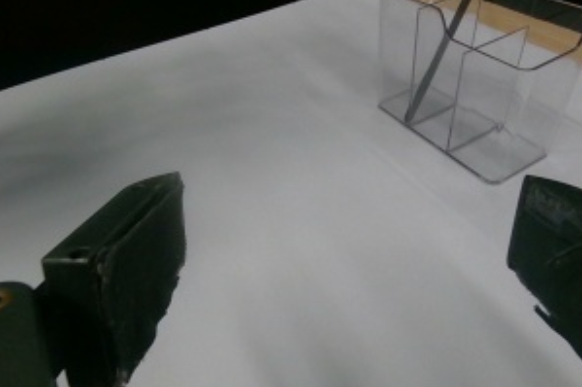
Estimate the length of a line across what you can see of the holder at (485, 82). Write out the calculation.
Physical span ≈ 13.6 cm
Edge pixels: (380, 17), (564, 107)
Span in the image = √((564 - 380)² + (107 - 17)²) = 205 px
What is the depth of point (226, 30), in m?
0.511
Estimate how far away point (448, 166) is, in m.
0.301
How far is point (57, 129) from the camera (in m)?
0.383
